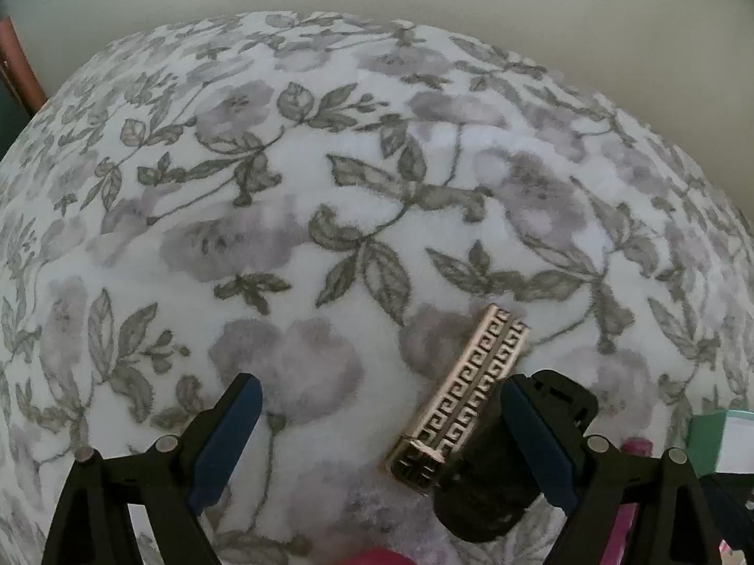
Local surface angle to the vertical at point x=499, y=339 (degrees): 90
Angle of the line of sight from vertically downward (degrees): 22
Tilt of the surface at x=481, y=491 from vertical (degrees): 71
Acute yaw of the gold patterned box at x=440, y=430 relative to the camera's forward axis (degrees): 33
